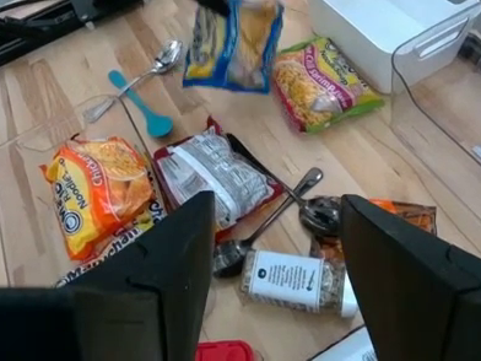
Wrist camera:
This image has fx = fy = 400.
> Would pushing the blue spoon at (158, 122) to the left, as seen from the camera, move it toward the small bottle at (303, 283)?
no
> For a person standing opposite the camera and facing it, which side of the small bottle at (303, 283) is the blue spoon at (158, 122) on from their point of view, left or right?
right
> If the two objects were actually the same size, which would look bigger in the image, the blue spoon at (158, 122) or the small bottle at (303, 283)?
the small bottle
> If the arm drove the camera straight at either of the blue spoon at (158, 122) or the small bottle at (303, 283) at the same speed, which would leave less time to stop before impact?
the small bottle
